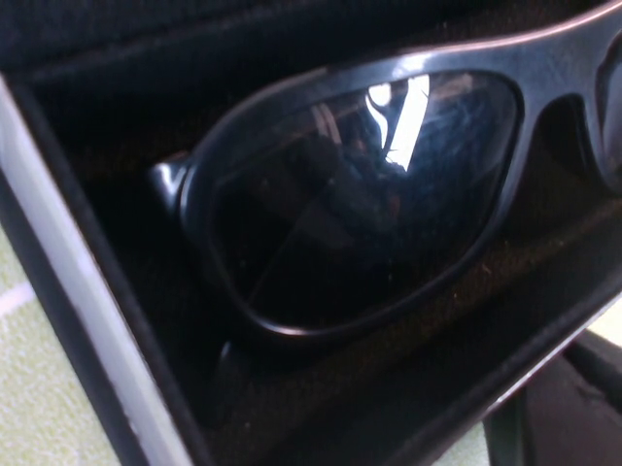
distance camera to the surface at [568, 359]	92 mm
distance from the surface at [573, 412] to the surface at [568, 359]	19 mm
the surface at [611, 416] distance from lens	74 mm
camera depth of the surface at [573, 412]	75 mm
